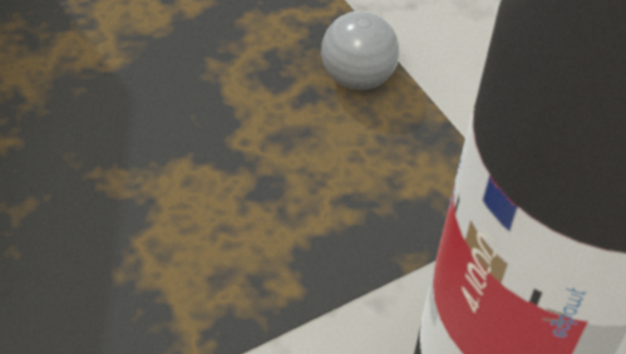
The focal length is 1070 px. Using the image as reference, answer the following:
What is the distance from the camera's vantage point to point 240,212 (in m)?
0.45

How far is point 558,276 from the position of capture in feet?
0.90

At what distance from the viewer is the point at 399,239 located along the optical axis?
443 mm

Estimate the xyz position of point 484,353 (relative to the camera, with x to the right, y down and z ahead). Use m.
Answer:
(0.051, 0.052, 0.318)

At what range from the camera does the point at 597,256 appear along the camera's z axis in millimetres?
263

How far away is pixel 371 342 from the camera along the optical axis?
41.3 cm

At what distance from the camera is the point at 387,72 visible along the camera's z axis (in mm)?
477

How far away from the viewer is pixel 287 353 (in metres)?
0.41

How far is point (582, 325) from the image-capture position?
11.29 inches

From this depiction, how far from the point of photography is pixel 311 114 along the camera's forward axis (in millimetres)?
484
